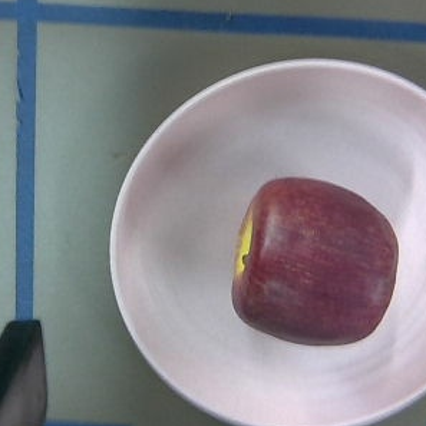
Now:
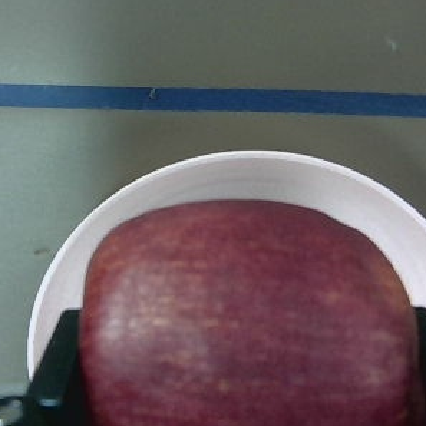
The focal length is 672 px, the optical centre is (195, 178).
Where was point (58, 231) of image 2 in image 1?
[136, 138]
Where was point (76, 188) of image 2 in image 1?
[155, 100]
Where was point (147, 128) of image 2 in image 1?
[220, 47]
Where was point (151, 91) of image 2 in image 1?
[226, 14]
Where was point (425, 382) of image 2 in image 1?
on the gripper
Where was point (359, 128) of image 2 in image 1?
[402, 53]
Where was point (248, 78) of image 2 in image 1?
[310, 6]
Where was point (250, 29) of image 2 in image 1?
out of view
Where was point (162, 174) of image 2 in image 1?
[238, 79]
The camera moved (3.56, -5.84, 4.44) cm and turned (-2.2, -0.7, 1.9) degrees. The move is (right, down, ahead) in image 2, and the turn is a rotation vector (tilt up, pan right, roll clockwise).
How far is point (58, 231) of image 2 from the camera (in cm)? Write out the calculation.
Match in image 1: (136, 138)
Lens distortion: small
Corrected for the turn = (136, 138) rotated by (2.2, 0.7, -1.9) degrees = (142, 114)
Shift in y = 114 - 231 = -117 px
Pixels from centre = 114 - 178 = -64 px
Depth = (focal length * move down - pixels from centre * move ahead) / shift = (672 * (-5.84) - (-64) * 4.44) / (-117) = (-3924.48 - (-284.16)) / (-117) = -3640.32 / (-117) = 31.1 cm
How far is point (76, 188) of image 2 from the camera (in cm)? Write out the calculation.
Match in image 1: (155, 100)
Lens distortion: small
Corrected for the turn = (155, 100) rotated by (2.2, 0.7, -1.9) degrees = (160, 75)
Shift in y = 75 - 188 = -113 px
Pixels from centre = 75 - 178 = -103 px
Depth = (focal length * move down - pixels from centre * move ahead) / shift = (672 * (-5.84) - (-103) * 4.44) / (-113) = (-3924.48 - (-457.32)) / (-113) = -3467.16 / (-113) = 30.7 cm
